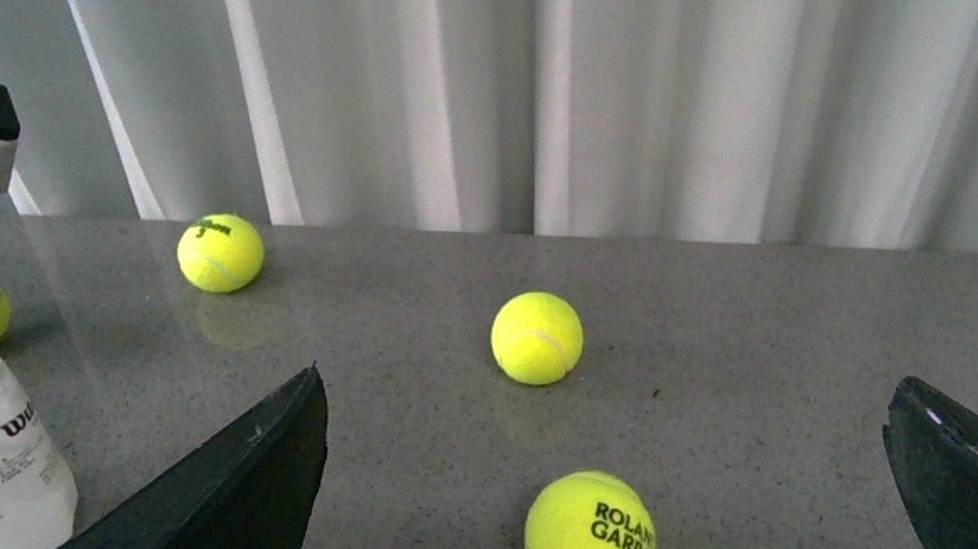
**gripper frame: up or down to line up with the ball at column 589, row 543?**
down

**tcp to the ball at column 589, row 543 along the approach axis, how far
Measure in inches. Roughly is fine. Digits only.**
5

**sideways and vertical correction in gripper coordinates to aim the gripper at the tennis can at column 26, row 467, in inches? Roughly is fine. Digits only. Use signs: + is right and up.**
-10, -8

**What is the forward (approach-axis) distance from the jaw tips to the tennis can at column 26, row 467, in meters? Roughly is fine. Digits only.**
0.15

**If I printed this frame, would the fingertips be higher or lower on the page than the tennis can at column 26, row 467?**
higher

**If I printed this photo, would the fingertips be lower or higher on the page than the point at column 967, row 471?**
higher

